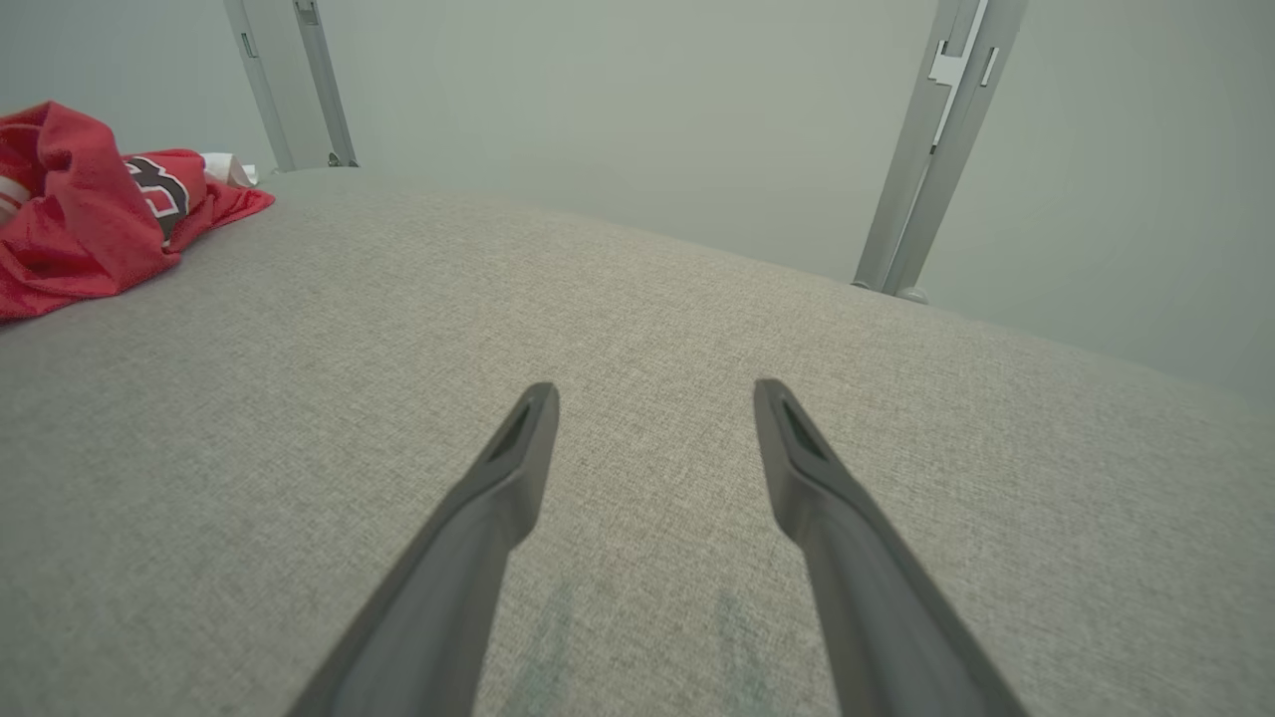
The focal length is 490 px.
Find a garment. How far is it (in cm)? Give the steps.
Location: (91, 210)
Opposite edges: (98, 121), (142, 281)
Size in the image = sqrt((142 - 98)^2 + (281 - 121)^2) = 166 px
Actual size: about 8.9 cm
Distance from the camera = focal length * actual size / size in the image = 490 * 8.9 / 166 = 26.3 cm
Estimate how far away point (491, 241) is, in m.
0.343
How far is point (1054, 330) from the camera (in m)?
0.550
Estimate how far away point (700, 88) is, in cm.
60.2
